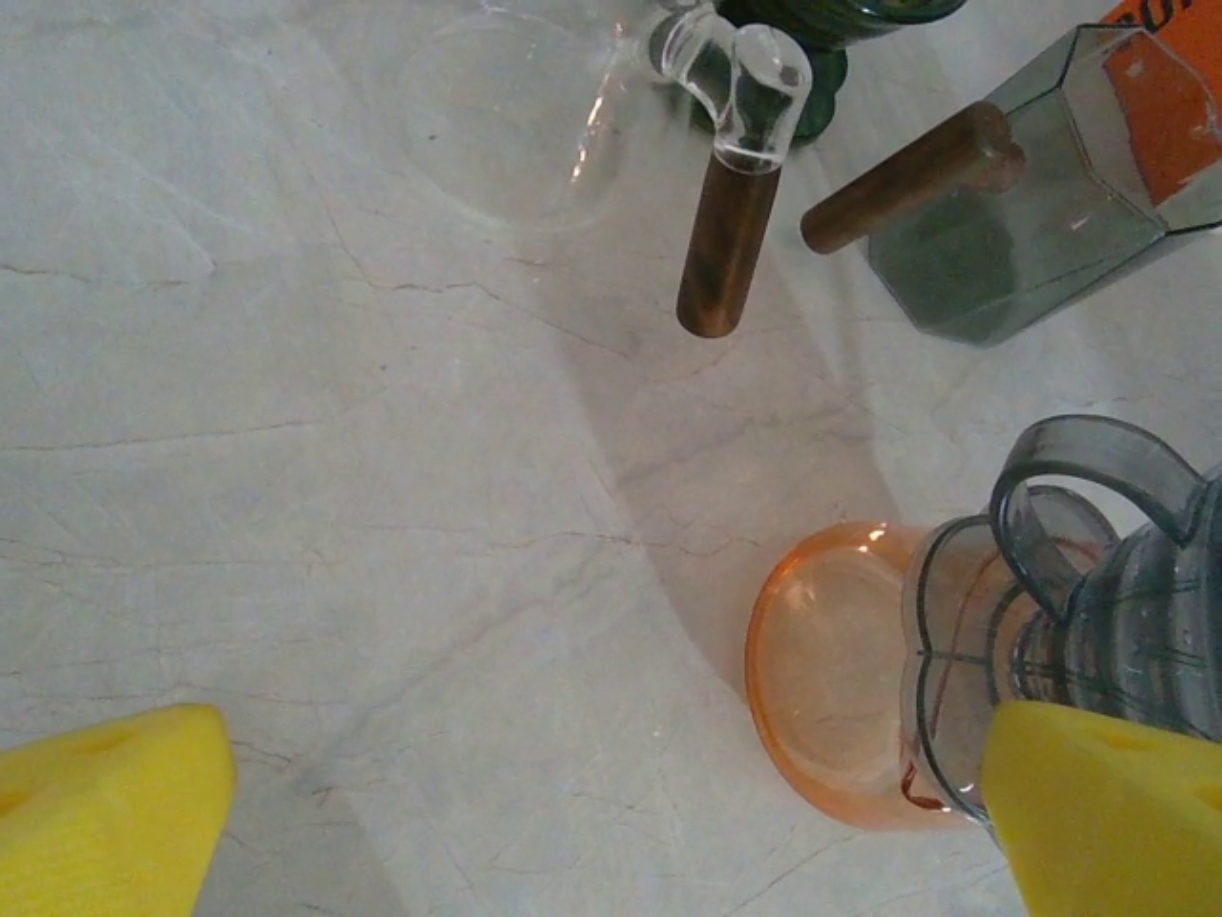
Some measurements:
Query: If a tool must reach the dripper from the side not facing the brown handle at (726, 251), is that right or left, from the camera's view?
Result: right
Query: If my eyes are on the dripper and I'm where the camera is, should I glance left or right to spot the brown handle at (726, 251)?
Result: left
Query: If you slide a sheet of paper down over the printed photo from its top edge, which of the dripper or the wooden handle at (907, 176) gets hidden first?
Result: the wooden handle
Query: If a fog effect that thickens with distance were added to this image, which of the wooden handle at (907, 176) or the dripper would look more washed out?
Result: the wooden handle
